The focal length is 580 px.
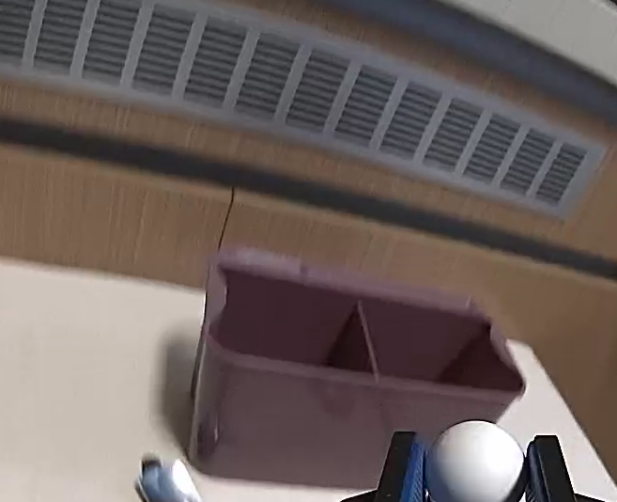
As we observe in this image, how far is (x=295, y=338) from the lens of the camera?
14.23 inches

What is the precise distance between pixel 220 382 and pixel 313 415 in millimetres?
54

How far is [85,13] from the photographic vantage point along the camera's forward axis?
0.34m

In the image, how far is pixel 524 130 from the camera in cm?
43.3

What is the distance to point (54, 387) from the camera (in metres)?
0.34

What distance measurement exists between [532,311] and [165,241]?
14.04 inches

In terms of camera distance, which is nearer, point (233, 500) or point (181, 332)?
point (233, 500)

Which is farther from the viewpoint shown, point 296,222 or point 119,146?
point 296,222

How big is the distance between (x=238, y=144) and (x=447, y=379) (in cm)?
22.3

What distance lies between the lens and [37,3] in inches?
12.94

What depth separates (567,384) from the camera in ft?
2.04

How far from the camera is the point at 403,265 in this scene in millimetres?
490

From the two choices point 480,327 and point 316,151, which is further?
point 316,151

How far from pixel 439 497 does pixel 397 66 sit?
34.4 centimetres

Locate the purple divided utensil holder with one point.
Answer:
(349, 362)

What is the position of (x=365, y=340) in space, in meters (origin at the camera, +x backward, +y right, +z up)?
(-0.332, 0.033, -0.052)

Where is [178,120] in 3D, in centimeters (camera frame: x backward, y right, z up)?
(-39.1, -9.4, 9.0)

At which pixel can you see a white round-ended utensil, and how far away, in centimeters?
(475,469), 9.8 centimeters

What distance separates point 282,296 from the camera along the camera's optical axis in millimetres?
344
